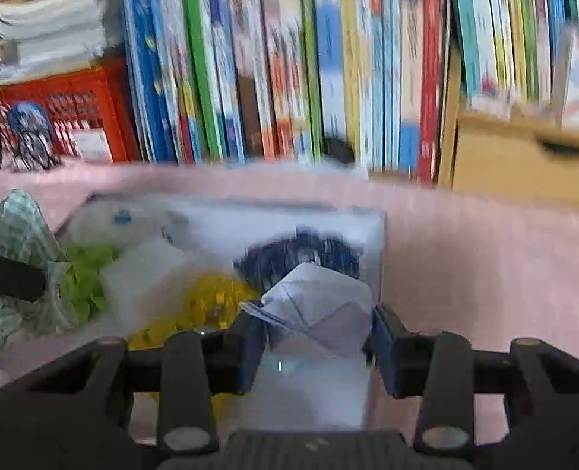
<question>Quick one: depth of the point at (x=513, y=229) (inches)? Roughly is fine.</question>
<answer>15</answer>
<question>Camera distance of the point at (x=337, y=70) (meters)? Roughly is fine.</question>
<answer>0.46</answer>
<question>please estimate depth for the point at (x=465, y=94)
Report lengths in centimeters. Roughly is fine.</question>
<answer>41</answer>
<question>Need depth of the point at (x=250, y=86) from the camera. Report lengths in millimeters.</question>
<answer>479</answer>
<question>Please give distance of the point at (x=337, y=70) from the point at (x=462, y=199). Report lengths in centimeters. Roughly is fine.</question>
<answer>19</answer>
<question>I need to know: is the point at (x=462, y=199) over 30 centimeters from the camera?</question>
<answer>Yes.</answer>
